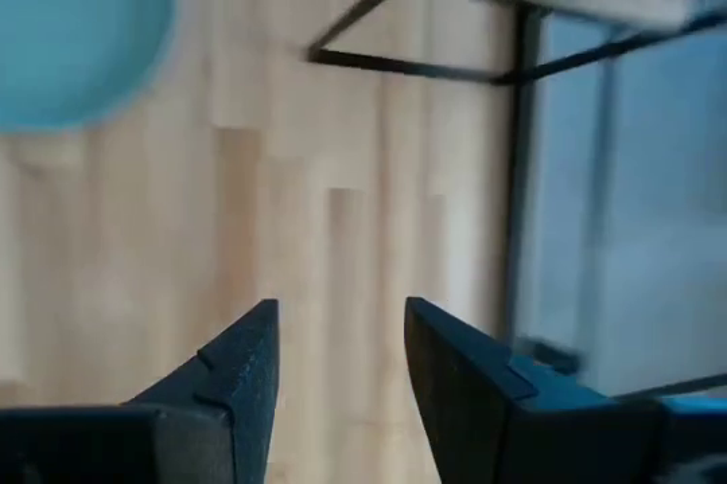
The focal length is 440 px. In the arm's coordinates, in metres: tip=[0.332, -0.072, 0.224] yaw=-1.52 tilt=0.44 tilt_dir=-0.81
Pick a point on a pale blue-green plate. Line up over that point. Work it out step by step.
Pale blue-green plate: pixel (14, 65)
Spot straight below the gripper: (213, 243)
Offset right in the image: about -0.124 m
Offset up in the image: about 0.116 m
Image right, in the arm's axes = (cos(yaw), sin(yaw)) = (cos(-1.52), sin(-1.52)) = (0.051, -0.999)
Image up, in the arm's axes = (-sin(yaw), cos(yaw)) = (0.999, 0.051)
Move = offset right * image right + offset up * image up = -0.124 * (0.051, -0.999) + 0.116 * (0.999, 0.051) = (0.110, 0.130) m
New position = tip + move = (0.332, -0.072) + (0.110, 0.130) = (0.442, 0.058) m
Length of the move = sqrt(0.110^2 + 0.130^2) = 0.170 m
Lined up before moving (within 0.02 m)? 0.170 >= 0.02, so no
